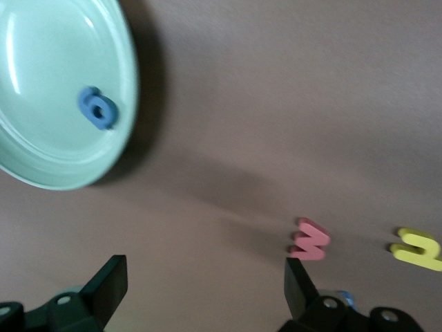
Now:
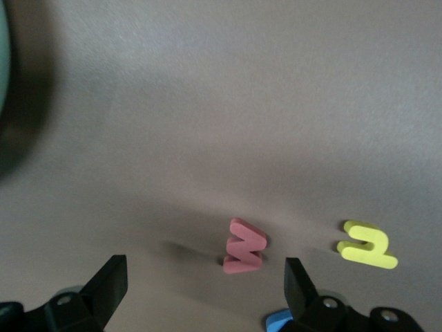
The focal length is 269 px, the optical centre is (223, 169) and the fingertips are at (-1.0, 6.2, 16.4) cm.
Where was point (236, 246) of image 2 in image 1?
[303, 240]
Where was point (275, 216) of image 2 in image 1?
[338, 219]
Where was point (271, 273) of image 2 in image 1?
[331, 263]
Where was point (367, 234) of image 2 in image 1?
[420, 241]
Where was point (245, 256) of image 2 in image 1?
[310, 248]
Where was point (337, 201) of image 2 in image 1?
[394, 211]
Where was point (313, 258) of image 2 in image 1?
[367, 255]
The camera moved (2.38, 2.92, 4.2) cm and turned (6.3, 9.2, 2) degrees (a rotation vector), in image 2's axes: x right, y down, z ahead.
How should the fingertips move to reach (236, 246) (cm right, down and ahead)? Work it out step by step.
Same point in image 1: (303, 240)
Lens distortion: small
With the camera's turn undone = (303, 240) rotated by (-6.3, -9.2, -2) degrees = (263, 267)
Parallax in x = 263 - 236 = 27 px
Pixels from centre = 263 - 223 = 40 px
Depth = (focal length * move right - pixels from centre * move ahead) / parallax = (269 * 2.38 - 40 * 4.2) / 27 = (640.22 - 168) / 27 = 472.22 / 27 = 17.5 cm
Right of the camera = (x - centre x) * depth / focal length = (236 - 223) * 17.5 / 269 = 0.8 cm
Down from the camera = (y - centre y) * depth / focal length = (246 - 169) * 17.5 / 269 = 5.0 cm
Offset = (right, down, depth) - fingertips = (0.8, 5.0, 17.5) - (-1.0, 6.2, 16.4) = (1.8, -1.2, 1.1) cm
Would the fingertips close on that exact spot? maybe
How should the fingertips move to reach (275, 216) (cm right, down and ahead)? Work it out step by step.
Same point in image 1: (338, 219)
Lens distortion: small
With the camera's turn undone = (338, 219) rotated by (-6.3, -9.2, -2) degrees = (294, 244)
Parallax in y = 244 - 216 = 28 px
Pixels from centre = 244 - 169 = 75 px
Depth = (focal length * move down - pixels from centre * move ahead) / parallax = (269 * 2.92 - 75 * 4.2) / 28 = (785.48 - 315) / 28 = 470.48 / 28 = 16.8 cm
Right of the camera = (x - centre x) * depth / focal length = (275 - 223) * 16.8 / 269 = 3.2 cm
Down from the camera = (y - centre y) * depth / focal length = (216 - 169) * 16.8 / 269 = 2.9 cm
Offset = (right, down, depth) - fingertips = (3.2, 2.9, 16.8) - (-1.0, 6.2, 16.4) = (4.2, -3.3, 0.4) cm
Would the fingertips close on that exact spot? no
